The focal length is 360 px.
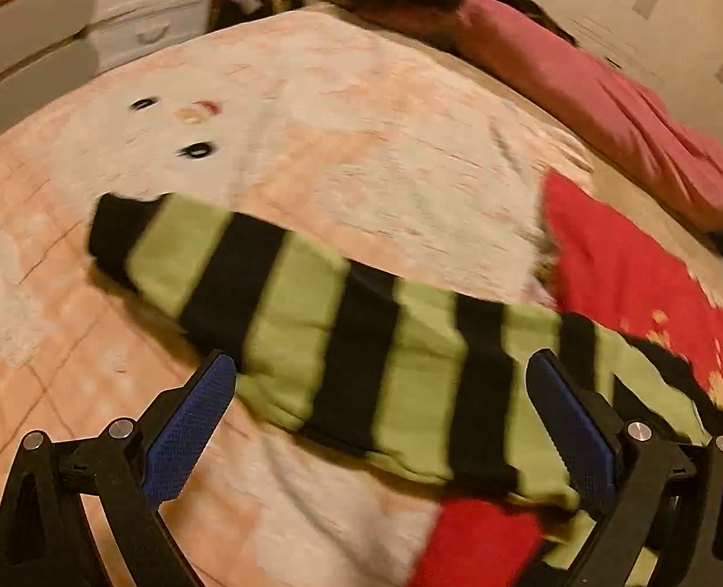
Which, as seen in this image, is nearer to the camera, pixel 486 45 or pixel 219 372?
pixel 219 372

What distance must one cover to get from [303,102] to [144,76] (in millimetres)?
229

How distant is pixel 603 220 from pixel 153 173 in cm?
49.5

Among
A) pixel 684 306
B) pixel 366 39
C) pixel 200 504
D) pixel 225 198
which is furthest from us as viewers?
pixel 366 39

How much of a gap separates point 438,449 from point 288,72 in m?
0.470

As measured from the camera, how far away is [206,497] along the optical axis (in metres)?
0.153

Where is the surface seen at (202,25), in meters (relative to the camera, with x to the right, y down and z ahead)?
(-0.642, -1.014, 1.010)

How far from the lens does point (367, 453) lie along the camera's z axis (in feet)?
0.598

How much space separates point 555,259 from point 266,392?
26.0 centimetres

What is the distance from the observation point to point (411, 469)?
0.584 ft

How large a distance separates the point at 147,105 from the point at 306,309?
0.312 metres

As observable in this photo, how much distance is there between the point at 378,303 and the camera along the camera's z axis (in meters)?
0.228

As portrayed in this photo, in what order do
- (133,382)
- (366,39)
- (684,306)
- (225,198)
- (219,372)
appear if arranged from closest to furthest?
(219,372), (133,382), (225,198), (684,306), (366,39)

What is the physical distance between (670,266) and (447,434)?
444mm

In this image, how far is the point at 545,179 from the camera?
404 mm

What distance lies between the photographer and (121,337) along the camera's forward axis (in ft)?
0.615

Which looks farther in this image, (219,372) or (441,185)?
(441,185)

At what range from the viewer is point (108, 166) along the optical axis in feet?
0.831

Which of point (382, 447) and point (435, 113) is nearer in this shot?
point (382, 447)

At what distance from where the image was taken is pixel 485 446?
0.660ft

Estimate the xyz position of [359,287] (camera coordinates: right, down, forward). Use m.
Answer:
(-0.001, -0.004, 0.230)

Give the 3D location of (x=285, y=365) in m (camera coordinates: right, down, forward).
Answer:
(-0.042, 0.040, 0.194)

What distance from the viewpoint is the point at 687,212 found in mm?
533
